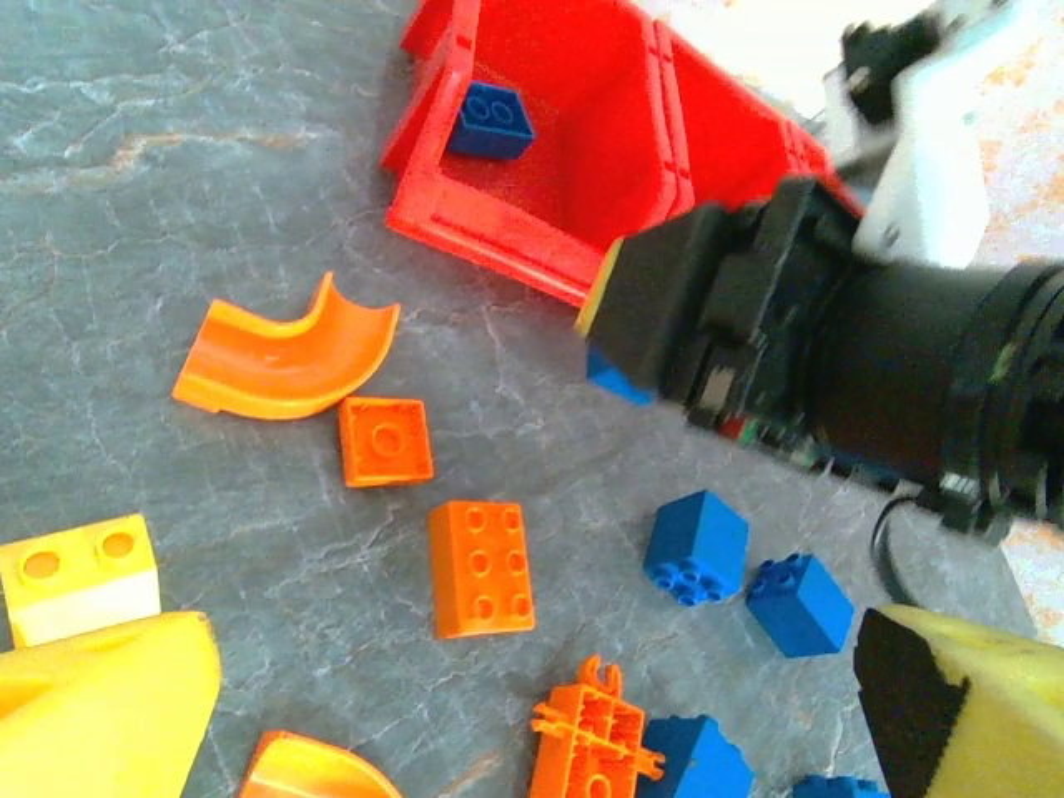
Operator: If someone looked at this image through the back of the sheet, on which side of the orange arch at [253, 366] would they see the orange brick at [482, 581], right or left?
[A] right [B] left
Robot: [B]
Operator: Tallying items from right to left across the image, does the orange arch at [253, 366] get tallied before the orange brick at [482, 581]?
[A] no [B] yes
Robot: [A]
